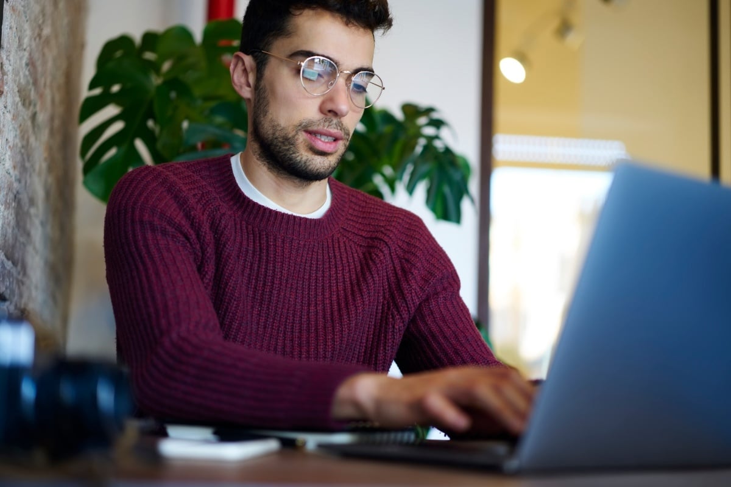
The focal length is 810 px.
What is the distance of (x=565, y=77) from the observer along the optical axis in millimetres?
3693

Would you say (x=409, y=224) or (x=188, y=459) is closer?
(x=188, y=459)

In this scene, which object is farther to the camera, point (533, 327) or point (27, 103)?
point (533, 327)

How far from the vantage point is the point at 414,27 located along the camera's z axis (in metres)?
3.33

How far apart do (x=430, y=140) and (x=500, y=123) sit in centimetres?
119

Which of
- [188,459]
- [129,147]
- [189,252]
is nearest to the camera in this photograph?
[188,459]

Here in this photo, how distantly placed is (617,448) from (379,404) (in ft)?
0.78

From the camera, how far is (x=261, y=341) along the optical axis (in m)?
1.39

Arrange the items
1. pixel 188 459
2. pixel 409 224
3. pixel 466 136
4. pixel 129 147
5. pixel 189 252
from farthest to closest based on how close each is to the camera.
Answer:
1. pixel 466 136
2. pixel 129 147
3. pixel 409 224
4. pixel 189 252
5. pixel 188 459

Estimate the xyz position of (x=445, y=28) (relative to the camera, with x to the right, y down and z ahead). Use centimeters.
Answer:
(33, -89, 338)

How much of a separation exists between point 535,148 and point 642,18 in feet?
2.71

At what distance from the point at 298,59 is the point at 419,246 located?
1.38 feet

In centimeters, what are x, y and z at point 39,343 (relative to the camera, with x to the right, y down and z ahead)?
(-30, 9, 75)

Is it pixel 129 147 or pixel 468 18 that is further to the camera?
pixel 468 18

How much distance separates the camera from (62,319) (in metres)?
2.57

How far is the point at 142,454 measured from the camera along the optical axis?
22.9 inches

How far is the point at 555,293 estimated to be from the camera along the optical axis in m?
3.57

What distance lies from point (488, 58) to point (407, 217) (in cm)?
199

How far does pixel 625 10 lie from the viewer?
3.76m

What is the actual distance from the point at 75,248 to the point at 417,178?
1220 mm

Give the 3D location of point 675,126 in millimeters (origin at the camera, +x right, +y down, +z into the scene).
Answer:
(1446, -547, 3799)

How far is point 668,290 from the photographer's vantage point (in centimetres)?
63

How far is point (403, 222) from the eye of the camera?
63.4 inches
